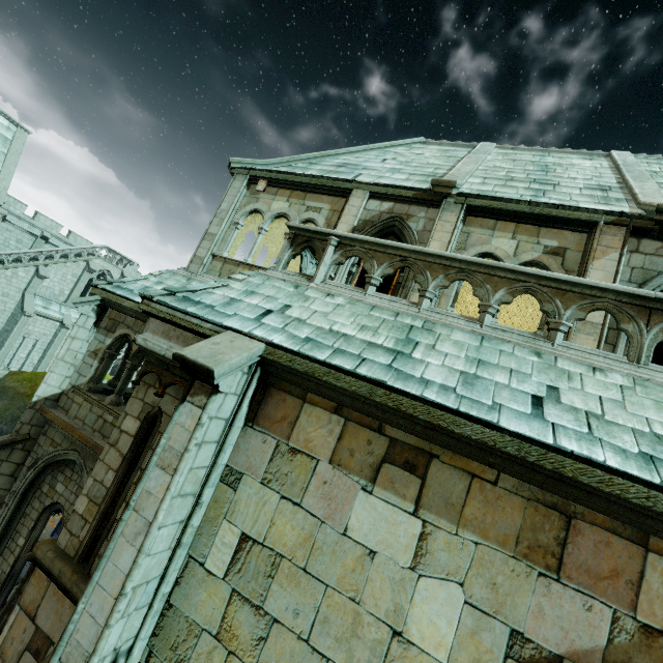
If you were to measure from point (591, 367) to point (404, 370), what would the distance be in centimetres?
249

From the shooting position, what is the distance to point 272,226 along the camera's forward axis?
10.4m

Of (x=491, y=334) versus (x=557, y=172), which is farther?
(x=557, y=172)

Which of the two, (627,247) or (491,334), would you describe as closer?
(491,334)

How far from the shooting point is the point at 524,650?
3268 millimetres

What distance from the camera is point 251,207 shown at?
10.7 metres

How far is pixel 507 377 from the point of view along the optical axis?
4.28m

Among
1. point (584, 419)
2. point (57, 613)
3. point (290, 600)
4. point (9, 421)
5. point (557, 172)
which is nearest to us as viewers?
point (584, 419)

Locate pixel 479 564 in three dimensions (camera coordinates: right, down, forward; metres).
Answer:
(1.59, 2.51, 3.58)

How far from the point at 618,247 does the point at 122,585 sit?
33.6 ft

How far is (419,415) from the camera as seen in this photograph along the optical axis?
3.90 metres

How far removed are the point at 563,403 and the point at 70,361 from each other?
1136cm

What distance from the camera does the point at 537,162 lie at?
11.2 metres

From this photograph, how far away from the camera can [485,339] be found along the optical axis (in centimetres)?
488

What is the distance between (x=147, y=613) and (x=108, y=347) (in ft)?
23.1

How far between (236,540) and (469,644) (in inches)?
114

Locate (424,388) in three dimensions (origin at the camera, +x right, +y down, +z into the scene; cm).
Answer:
(113, 70, 403)

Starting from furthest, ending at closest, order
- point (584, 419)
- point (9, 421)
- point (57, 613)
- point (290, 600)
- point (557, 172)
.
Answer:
point (9, 421)
point (557, 172)
point (57, 613)
point (290, 600)
point (584, 419)

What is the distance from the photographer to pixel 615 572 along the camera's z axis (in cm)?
324

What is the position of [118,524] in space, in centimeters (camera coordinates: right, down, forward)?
(-265, 240, 412)

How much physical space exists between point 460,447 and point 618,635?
6.78 ft

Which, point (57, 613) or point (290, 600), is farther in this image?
point (57, 613)

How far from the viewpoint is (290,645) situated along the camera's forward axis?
386 cm
